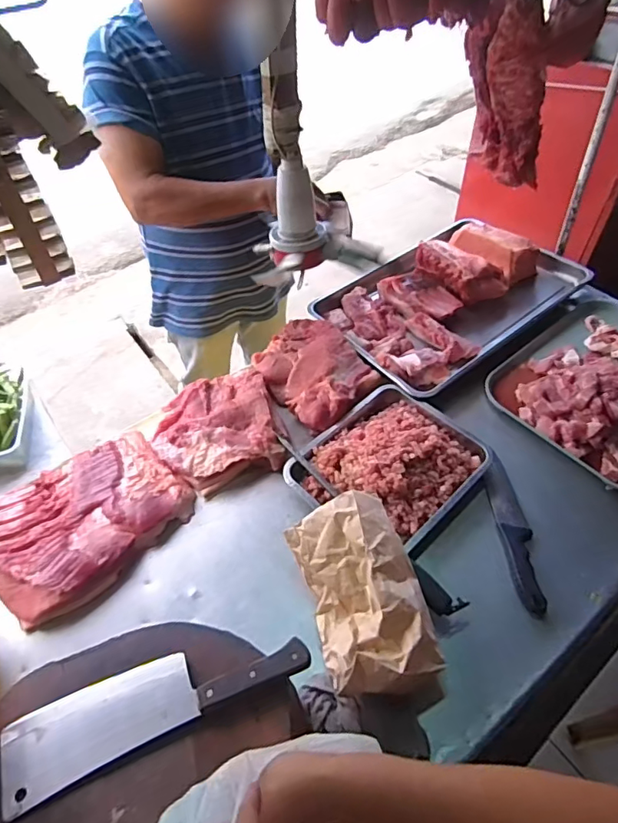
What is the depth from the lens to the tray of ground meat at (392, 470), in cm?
88.8
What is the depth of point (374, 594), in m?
0.64
